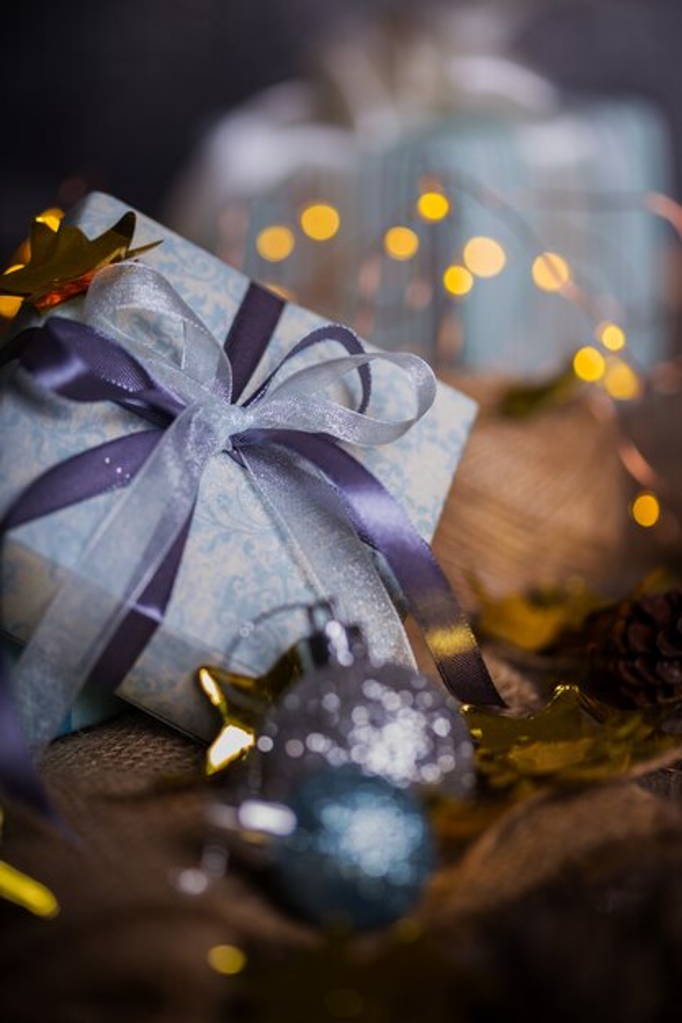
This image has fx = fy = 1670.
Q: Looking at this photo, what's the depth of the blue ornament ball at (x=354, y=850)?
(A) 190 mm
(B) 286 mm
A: B
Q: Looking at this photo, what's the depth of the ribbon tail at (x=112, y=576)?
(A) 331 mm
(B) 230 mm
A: A
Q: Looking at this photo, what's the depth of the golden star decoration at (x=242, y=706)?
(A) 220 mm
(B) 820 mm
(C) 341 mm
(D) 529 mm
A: C
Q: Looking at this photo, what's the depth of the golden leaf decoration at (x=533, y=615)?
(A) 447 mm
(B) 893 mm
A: A
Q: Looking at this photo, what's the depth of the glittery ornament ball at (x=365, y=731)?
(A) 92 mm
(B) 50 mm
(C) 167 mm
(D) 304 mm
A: D
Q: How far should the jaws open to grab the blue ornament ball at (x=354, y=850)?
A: 28 mm
